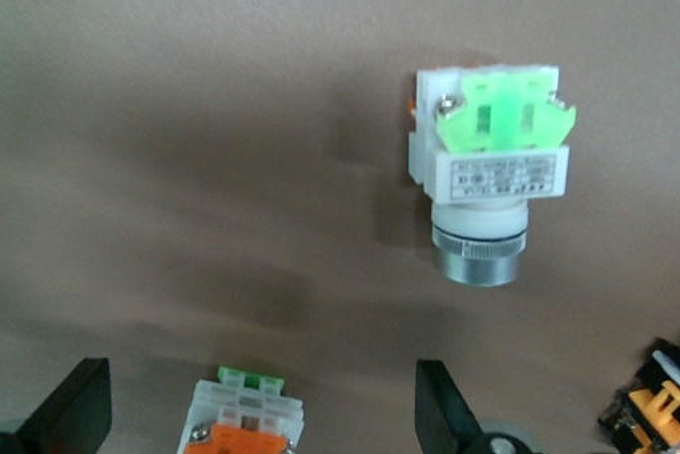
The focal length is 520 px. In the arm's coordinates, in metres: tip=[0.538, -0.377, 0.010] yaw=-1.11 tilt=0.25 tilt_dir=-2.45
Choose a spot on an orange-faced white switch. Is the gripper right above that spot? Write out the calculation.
Orange-faced white switch: at (241, 438)
Going straight down, the gripper lands at: (264, 338)
Offset right in the image ~ -0.008 m
Offset up in the image ~ -0.028 m
Image right, in the arm's axes = (cos(yaw), sin(yaw)) = (cos(-1.11), sin(-1.11)) = (0.445, -0.896)
Image up, in the arm's axes = (-sin(yaw), cos(yaw)) = (0.896, 0.445)
Move = offset right * image right + offset up * image up = -0.008 * (0.445, -0.896) + (-0.028) * (0.896, 0.445) = (-0.029, -0.005) m
New position = tip + move = (0.538, -0.377) + (-0.029, -0.005) = (0.509, -0.382) m
Length of the move = sqrt((-0.029)**2 + (-0.005)**2) = 0.029 m
Lined up (within 0.02 m)? 0.029 >= 0.02, so no
